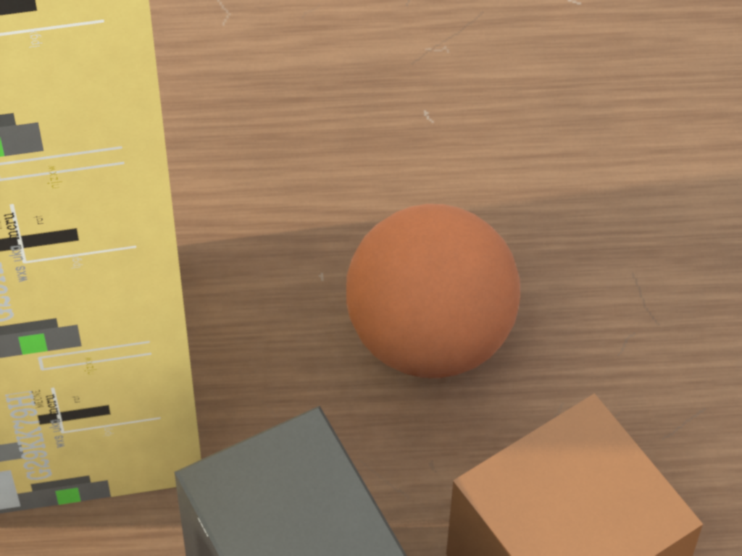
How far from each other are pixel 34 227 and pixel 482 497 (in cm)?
12.5

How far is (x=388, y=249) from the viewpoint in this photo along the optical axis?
54.5cm

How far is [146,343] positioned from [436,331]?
0.262 ft

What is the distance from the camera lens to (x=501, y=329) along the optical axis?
1.805 ft

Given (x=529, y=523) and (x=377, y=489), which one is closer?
(x=529, y=523)

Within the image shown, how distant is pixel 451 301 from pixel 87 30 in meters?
0.164

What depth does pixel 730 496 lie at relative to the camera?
1.826 feet

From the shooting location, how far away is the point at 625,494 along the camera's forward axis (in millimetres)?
512

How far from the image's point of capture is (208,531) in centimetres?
48.1

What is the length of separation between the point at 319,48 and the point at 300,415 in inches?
6.31

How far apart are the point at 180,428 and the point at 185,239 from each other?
0.254 ft

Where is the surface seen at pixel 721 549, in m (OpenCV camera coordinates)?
(0.084, 0.065, 0.549)

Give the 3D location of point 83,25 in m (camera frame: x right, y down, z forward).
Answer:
(-0.050, -0.044, 0.398)

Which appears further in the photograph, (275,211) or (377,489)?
(275,211)

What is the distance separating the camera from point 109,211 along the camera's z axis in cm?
44.8

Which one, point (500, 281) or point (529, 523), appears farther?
point (500, 281)

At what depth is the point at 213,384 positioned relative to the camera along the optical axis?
22.47 inches

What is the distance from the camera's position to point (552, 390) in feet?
1.874

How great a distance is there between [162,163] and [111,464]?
123 mm

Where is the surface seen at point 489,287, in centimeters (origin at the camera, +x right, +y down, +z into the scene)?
(2.8, 0.2, 54.4)

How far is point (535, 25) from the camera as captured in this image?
63.1 cm

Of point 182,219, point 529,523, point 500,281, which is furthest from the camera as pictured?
point 182,219

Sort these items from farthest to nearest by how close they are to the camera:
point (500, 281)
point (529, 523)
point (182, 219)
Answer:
1. point (182, 219)
2. point (500, 281)
3. point (529, 523)
